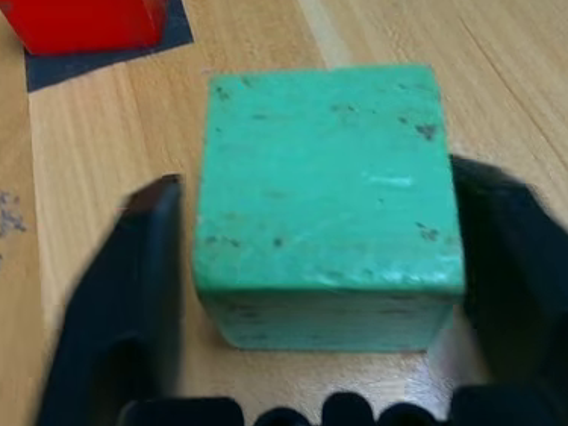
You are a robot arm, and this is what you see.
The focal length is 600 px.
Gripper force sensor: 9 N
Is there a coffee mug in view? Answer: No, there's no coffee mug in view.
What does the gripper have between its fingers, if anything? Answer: A worn green block is between the gripper's fingers.
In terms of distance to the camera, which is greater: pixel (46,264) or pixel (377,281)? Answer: pixel (46,264)
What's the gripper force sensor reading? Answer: The gripper force sensor reads 9 N.
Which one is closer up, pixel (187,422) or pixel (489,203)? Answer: pixel (187,422)
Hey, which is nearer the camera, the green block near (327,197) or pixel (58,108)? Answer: green block near (327,197)
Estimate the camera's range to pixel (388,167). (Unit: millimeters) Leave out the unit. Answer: 95
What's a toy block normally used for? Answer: Stacking and building
